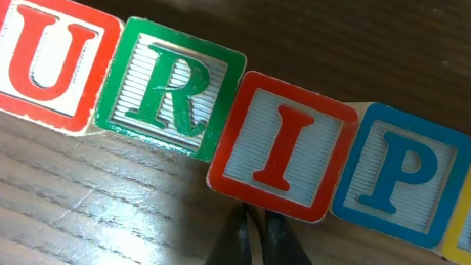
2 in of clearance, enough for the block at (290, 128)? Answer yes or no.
yes
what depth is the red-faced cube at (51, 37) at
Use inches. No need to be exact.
3 in
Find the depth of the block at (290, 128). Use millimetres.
79 mm
